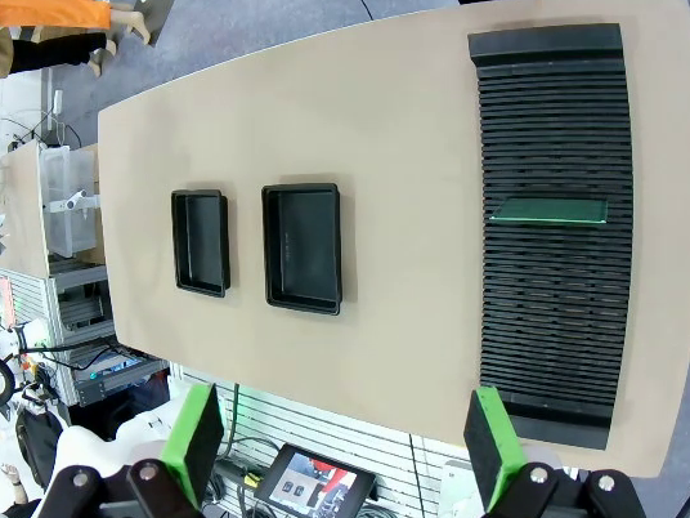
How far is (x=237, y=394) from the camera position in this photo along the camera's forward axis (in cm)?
105.3

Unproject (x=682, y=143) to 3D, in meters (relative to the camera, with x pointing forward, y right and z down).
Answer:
(0.404, 0.377, -0.130)

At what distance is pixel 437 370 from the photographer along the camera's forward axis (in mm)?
621

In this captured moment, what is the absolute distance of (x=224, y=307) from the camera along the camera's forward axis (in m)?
0.84

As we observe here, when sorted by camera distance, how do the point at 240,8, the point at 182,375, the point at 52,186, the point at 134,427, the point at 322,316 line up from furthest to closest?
the point at 52,186
the point at 240,8
the point at 182,375
the point at 134,427
the point at 322,316

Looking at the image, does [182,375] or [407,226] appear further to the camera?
[182,375]

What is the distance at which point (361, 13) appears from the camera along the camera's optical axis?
1497mm

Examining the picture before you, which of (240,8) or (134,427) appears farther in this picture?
(240,8)

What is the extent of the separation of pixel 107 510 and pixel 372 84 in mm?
611

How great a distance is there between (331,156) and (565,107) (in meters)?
0.34

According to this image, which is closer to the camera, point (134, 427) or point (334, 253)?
point (334, 253)

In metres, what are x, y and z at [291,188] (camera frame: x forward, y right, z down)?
(0.676, -0.079, -0.105)

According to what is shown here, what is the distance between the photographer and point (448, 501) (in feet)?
2.54

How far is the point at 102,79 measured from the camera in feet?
8.21

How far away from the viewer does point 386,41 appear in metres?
0.58

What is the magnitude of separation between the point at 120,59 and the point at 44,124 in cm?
119.5

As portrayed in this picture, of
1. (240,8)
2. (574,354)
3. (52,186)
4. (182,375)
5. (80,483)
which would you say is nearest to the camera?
(80,483)

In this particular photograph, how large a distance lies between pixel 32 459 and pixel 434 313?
2104mm

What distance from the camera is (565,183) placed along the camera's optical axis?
473 mm

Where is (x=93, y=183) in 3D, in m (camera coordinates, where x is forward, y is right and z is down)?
(2.118, -1.302, -0.397)

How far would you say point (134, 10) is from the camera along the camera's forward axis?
216.7 centimetres

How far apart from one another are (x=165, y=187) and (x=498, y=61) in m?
0.68

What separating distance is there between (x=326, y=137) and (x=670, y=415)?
607 mm
